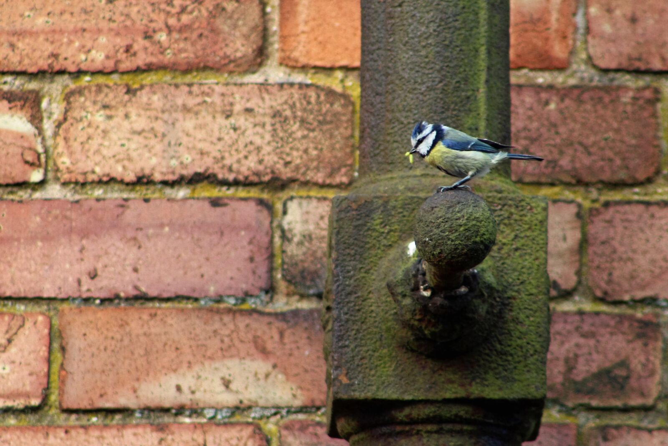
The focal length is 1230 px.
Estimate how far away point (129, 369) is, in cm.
99.2
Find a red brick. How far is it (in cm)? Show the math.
Position in the image: (205, 133)
Opposite edges: (59, 133), (351, 133)
Size in the image = 351 - 59 = 292 px
Physical size ≈ 24.8 cm
Depth = focal length × physical size / size in the image = 1230 × 24.8 / 292 = 104.5 cm
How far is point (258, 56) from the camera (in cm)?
105.8
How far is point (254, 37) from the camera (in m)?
1.064
